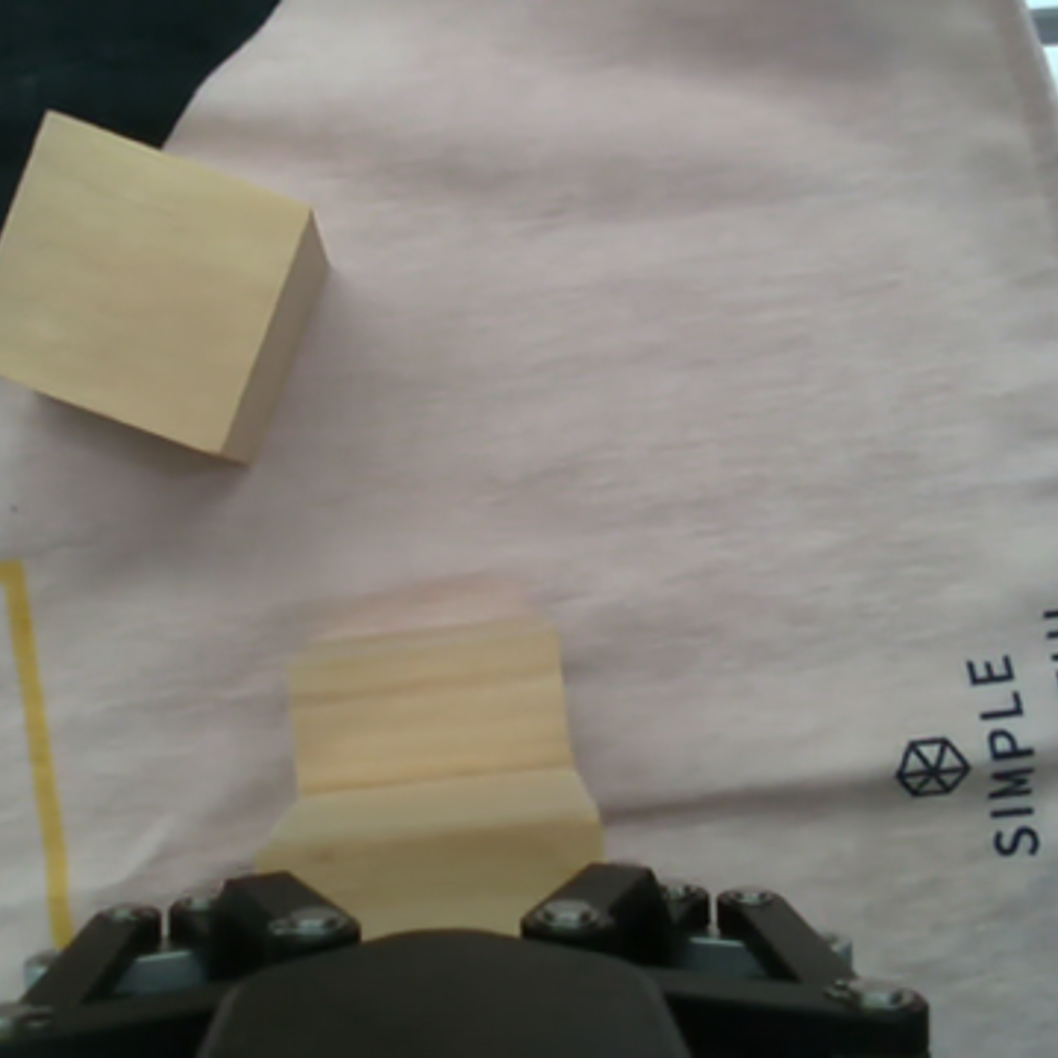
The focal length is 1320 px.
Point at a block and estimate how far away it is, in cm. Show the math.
Position in the image: (157, 268)
Endpoints: (102, 414), (196, 166)
Size in the image = √((196 - 102)² + (414 - 166)²) = 265 px
Actual size ≈ 5.7 cm
Distance = focal length × actual size / size in the image = 1320 × 5.7 / 265 = 28.4 cm
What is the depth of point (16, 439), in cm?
34.3
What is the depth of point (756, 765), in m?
0.347
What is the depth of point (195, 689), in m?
0.344
